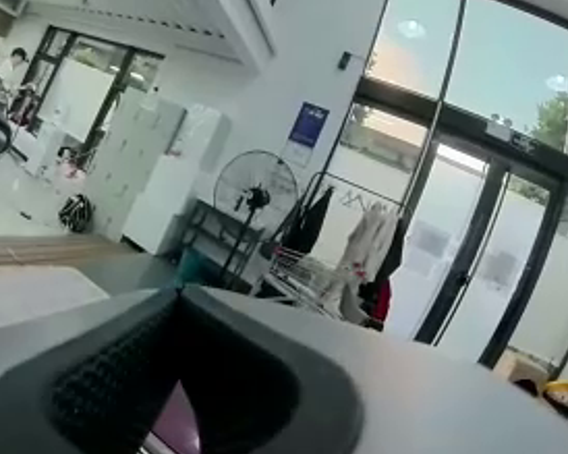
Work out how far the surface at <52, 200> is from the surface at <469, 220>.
Approximately 193.8 inches.
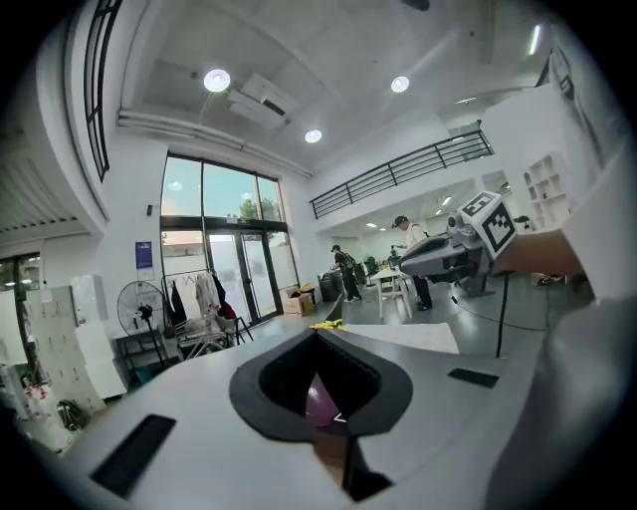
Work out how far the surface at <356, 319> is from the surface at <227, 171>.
Approximately 192.4 inches.
